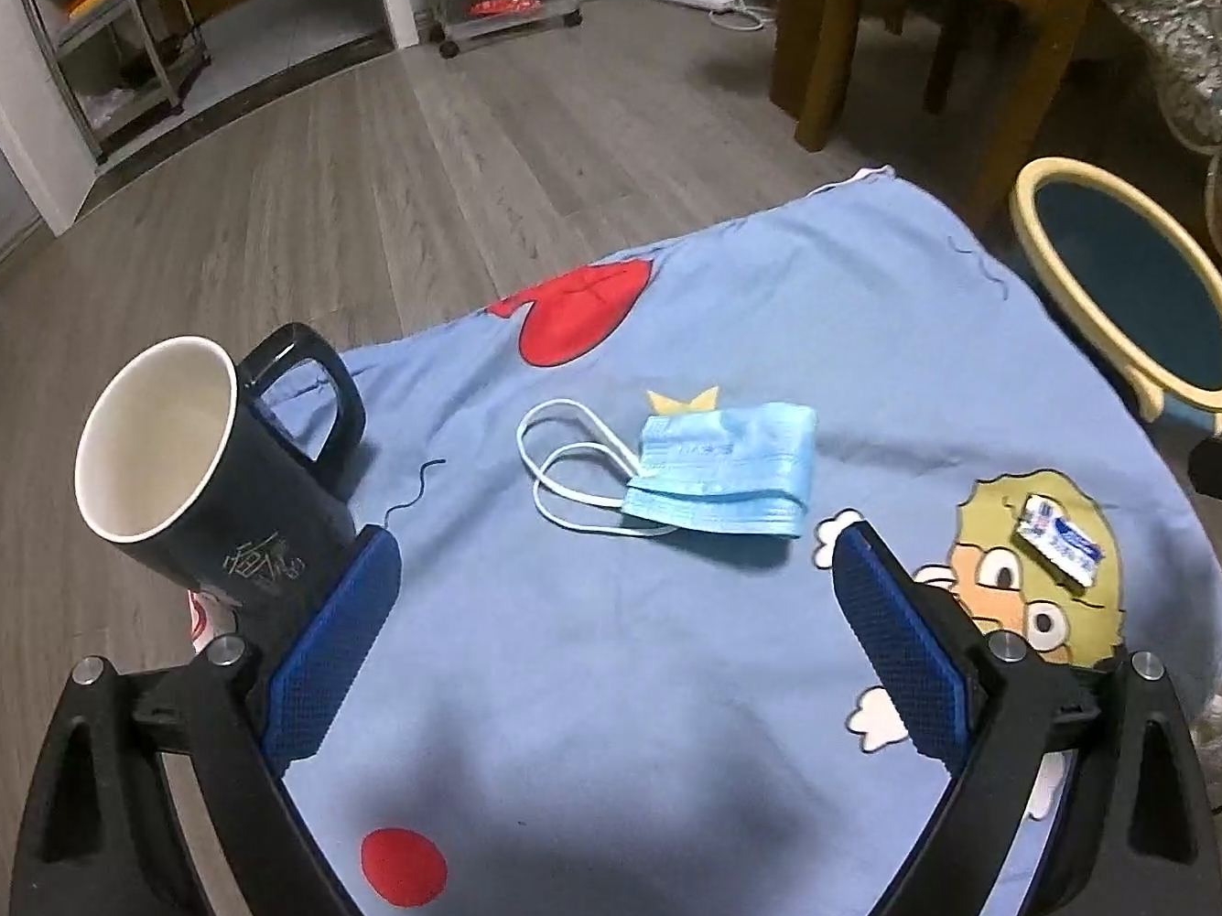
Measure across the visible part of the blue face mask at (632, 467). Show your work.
Actual span ≈ 12.1 cm
Edges: (527, 466), (812, 471)
Apparent span = √((812 − 527)² + (471 − 466)²) = 285 px
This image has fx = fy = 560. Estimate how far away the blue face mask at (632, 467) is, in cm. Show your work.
Depth = focal length × actual span / apparent span = 560 × 12.1 / 285 = 23.8 cm
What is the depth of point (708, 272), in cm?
31.0
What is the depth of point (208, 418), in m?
0.162
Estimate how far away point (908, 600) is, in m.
0.081
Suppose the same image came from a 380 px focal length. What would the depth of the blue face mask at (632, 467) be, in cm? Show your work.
Depth = focal length × actual span / apparent span = 380 × 12.1 / 285 = 16.1 cm
